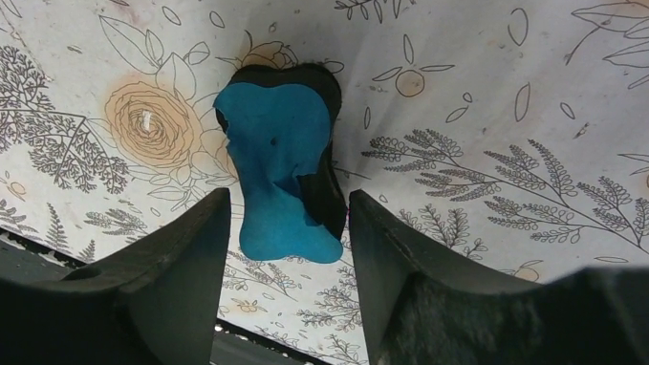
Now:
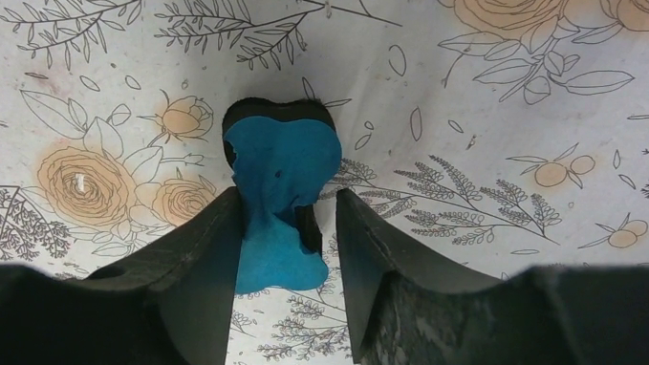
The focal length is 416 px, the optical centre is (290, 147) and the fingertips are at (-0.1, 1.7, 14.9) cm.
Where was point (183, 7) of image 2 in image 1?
out of view
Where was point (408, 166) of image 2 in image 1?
[501, 148]
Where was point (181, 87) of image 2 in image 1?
[267, 30]
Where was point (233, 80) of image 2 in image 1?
[326, 29]
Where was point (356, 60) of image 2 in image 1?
[471, 21]
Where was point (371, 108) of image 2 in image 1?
[474, 78]
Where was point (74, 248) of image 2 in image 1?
[130, 187]
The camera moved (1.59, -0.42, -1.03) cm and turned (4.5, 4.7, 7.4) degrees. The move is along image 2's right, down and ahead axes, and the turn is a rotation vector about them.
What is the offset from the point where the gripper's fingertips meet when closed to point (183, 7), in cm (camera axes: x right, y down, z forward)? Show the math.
In image 1: out of view, so can't triangulate
Depth ≈ 13.0 cm
Right of the camera = (x - centre x) * depth / focal length = (183 - 290) * 13.0 / 416 = -3.3 cm
Down from the camera = (y - centre y) * depth / focal length = (7 - 147) * 13.0 / 416 = -4.4 cm
Offset = (right, down, depth) - fingertips = (-3.3, -4.4, 13.0) - (-0.1, 1.7, 14.9) = (-3.2, -6.1, -1.9) cm
Is that point where the fingertips would close? no
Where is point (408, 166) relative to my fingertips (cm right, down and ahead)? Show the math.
In image 1: (501, 148)
Lens distortion: small
Without the rotation = (501, 148) rotated by (-4.5, -4.7, -7.4) degrees = (460, 156)
Shift in x = 460 - 408 = 52 px
Pixels from centre = 460 - 290 = 170 px
Depth = (focal length * move right - pixels from centre * move ahead) / shift = (416 * 1.59 - 170 * (-1.03)) / 52 = (661.44 - (-175.1)) / 52 = 836.54 / 52 = 16.1 cm
Right of the camera = (x - centre x) * depth / focal length = (408 - 290) * 16.1 / 416 = 4.6 cm
Down from the camera = (y - centre y) * depth / focal length = (166 - 147) * 16.1 / 416 = 0.7 cm
Offset = (right, down, depth) - fingertips = (4.6, 0.7, 16.1) - (-0.1, 1.7, 14.9) = (4.7, -1.0, 1.2) cm
Is that point where the fingertips would close? no
